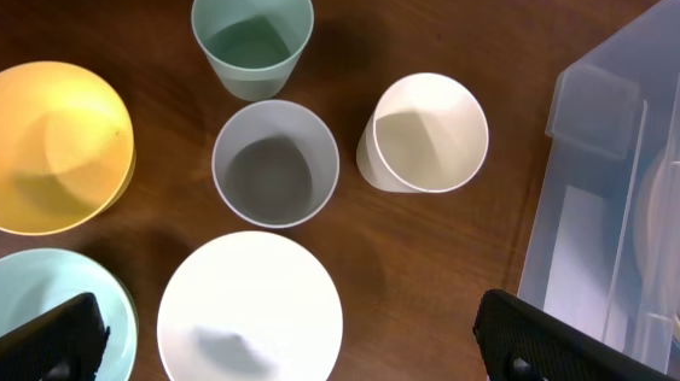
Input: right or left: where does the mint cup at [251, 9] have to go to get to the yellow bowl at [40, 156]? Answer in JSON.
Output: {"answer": "left"}
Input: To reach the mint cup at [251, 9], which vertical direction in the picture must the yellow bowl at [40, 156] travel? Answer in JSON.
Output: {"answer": "up"}
